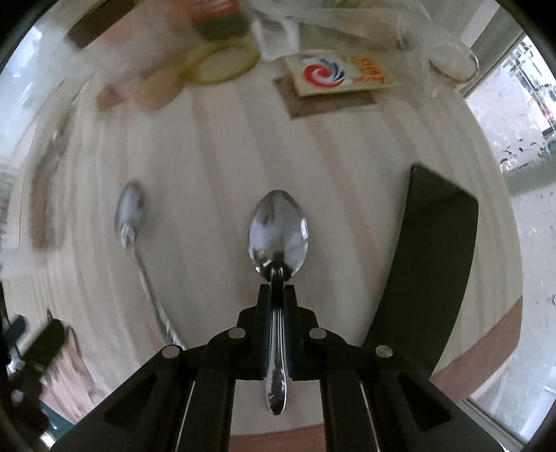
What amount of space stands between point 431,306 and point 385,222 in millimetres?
83

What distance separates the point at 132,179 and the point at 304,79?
19.0 centimetres

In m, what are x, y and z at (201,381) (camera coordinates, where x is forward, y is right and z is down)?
(0.049, -0.023, 0.044)

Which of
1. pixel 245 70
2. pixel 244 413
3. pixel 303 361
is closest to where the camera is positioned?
pixel 303 361

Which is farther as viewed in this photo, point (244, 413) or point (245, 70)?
point (245, 70)

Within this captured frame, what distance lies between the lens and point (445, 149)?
166mm

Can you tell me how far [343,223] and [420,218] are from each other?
7.0 centimetres

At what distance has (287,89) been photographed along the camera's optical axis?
0.17 meters

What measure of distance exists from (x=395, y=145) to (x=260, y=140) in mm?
120

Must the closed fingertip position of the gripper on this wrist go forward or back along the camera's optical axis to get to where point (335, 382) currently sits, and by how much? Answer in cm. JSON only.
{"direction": "back", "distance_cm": 7.8}

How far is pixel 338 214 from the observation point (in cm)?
15.6

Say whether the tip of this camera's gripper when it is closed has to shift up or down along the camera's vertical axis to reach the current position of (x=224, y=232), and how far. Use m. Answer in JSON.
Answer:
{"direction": "up", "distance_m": 0.036}

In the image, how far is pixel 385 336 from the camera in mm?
140

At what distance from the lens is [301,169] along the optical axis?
0.529 ft

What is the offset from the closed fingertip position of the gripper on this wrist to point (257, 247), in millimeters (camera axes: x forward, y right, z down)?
(2, -15, -27)

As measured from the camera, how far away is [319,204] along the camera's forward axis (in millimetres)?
157

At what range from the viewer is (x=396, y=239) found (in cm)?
15.4

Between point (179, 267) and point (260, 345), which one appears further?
point (179, 267)

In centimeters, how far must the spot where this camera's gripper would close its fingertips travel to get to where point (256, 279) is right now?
2.8

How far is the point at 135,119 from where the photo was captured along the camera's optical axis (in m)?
0.18

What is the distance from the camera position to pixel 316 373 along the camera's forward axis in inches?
2.44

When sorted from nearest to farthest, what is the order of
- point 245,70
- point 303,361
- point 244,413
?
point 303,361 < point 244,413 < point 245,70

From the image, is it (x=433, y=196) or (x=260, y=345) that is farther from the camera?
(x=433, y=196)

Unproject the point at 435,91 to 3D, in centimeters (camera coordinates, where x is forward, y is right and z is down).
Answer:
(18.0, 19.7, -17.8)

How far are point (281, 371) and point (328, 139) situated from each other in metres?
0.17

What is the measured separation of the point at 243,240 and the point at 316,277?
5.9 centimetres

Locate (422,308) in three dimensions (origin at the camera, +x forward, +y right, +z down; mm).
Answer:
(142, 116, 63)
